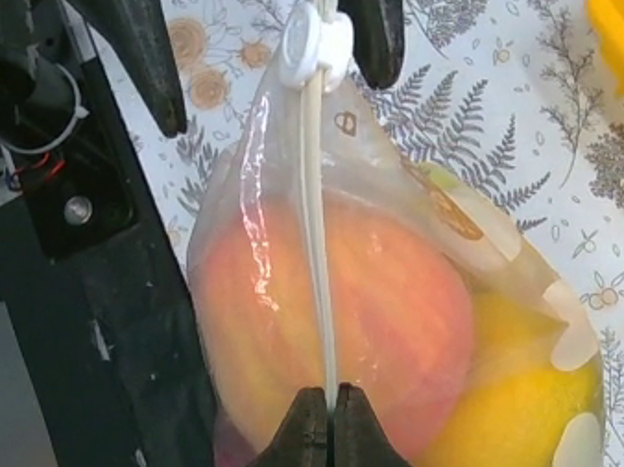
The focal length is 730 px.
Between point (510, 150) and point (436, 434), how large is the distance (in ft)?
1.04

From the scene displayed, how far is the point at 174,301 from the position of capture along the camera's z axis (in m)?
0.47

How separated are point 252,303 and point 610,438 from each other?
1.020ft

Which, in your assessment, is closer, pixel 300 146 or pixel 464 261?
pixel 300 146

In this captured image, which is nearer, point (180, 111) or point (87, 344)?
point (180, 111)

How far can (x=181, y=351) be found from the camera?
0.46 m

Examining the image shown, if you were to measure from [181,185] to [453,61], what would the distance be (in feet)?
0.63

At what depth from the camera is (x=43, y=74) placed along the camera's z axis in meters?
0.47

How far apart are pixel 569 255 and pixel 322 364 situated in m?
0.31

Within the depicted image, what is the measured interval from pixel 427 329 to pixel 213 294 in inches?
1.92

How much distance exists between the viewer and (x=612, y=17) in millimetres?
386

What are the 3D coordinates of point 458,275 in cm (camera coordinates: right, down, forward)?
(3.5, 1.0, 17.1)

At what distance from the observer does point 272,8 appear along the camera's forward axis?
50.5cm

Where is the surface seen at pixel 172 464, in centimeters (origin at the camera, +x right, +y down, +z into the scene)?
(-8.7, 14.4, 44.3)

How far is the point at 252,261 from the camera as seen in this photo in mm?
158

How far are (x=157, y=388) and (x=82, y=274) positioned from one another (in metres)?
0.10

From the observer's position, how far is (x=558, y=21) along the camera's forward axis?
0.46m

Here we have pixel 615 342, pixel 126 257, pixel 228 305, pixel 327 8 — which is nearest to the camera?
pixel 327 8

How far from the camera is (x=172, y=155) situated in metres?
0.49

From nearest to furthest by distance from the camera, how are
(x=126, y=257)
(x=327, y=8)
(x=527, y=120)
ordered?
(x=327, y=8) → (x=527, y=120) → (x=126, y=257)

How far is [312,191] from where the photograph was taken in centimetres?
14.9

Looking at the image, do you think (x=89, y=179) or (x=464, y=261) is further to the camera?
(x=89, y=179)

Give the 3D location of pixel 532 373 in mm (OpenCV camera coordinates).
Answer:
(55, 35, 177)
